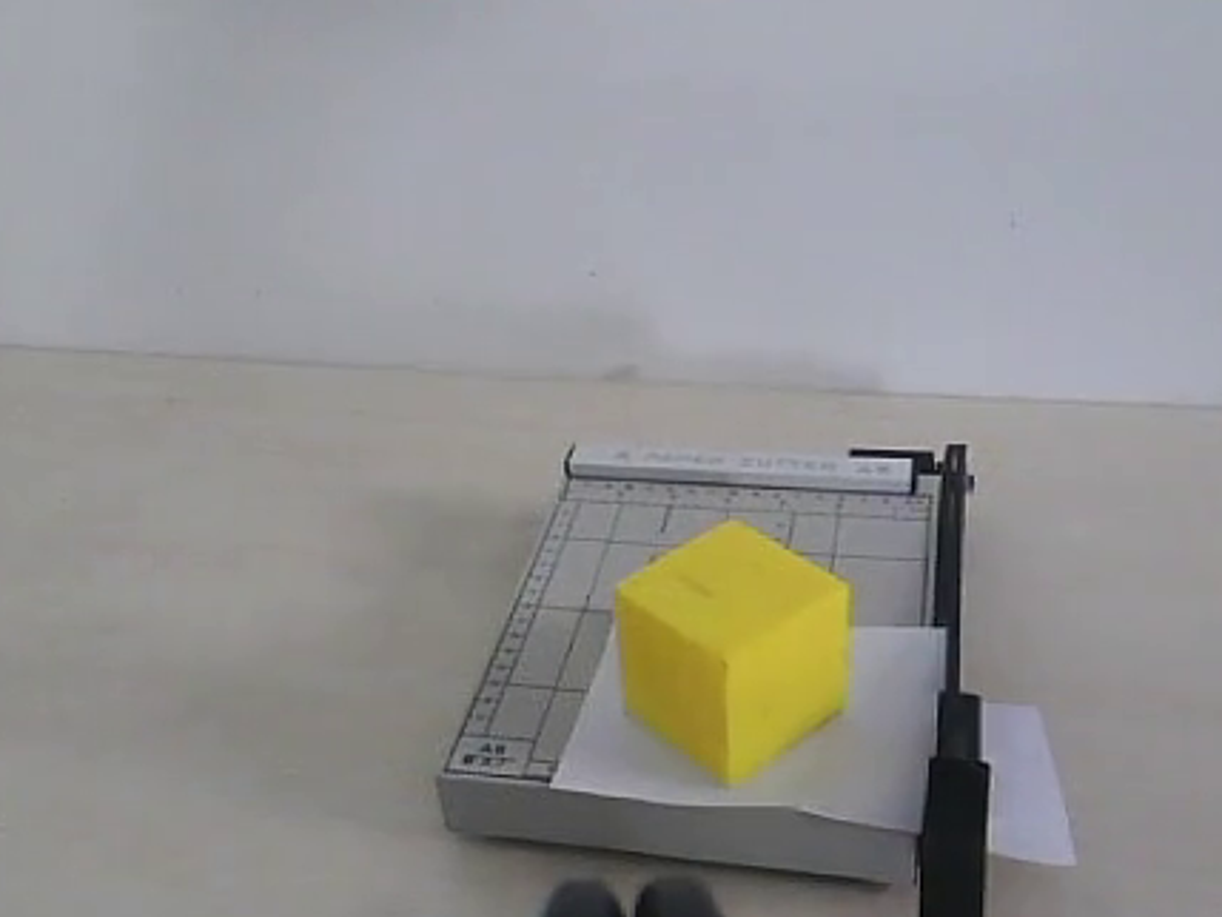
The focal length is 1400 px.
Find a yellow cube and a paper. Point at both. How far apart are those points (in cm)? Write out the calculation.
Yellow cube: at (736, 627), depth ≈ 48.3 cm
Paper: at (855, 770), depth ≈ 51.0 cm
Gap in the image plane ≈ 6.9 cm
Depth gap = 51.0 − 48.3 = 2.7 cm
Straight-line distance = √(gap in the image plane² + depth gap²) = √(6.9² + 2.7²) = 7.4 cm
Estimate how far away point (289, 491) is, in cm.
75.4
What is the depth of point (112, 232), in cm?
85.0
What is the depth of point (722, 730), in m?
0.49
